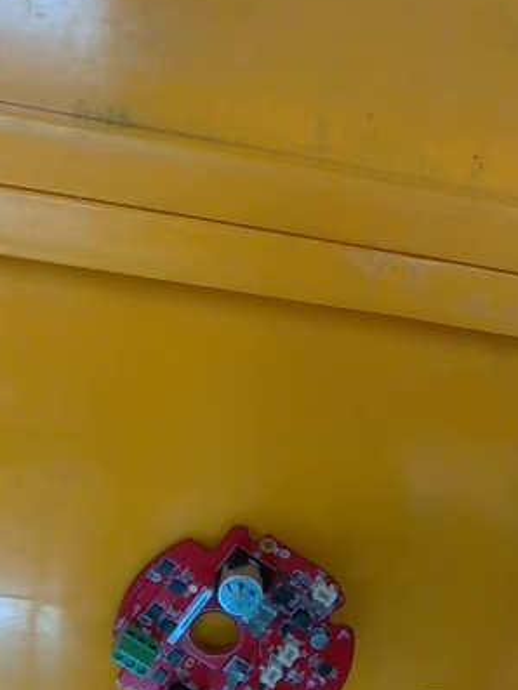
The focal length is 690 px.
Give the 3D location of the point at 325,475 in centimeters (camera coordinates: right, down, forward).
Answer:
(2.5, 4.8, 25.0)

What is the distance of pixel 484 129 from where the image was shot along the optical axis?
0.744 feet

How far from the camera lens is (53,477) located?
0.240m

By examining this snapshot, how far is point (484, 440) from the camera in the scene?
25.4 cm

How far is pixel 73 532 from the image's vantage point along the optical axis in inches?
9.68

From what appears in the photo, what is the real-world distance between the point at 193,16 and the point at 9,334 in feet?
0.375

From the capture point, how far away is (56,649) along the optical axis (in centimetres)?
25.7

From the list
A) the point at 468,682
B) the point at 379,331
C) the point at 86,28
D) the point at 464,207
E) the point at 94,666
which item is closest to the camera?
the point at 464,207

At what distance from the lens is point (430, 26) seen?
217 millimetres

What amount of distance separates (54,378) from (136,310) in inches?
1.45

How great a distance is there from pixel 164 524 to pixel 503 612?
5.69 inches

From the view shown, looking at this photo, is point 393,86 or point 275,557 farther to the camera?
point 275,557

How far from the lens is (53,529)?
245mm

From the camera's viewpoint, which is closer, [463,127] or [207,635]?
[463,127]

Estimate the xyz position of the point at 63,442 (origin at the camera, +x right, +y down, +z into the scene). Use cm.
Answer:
(-6.9, 3.5, 23.7)

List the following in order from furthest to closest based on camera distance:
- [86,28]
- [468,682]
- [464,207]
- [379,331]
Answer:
[468,682]
[379,331]
[86,28]
[464,207]

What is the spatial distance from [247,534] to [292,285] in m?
0.118

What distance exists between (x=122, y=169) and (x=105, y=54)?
73mm

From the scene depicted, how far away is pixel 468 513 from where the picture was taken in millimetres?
261

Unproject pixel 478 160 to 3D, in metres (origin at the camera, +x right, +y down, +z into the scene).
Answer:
(0.071, -0.059, 0.229)

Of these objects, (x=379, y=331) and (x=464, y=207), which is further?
(x=379, y=331)

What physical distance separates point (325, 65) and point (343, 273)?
85 mm

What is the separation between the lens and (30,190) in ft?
0.506
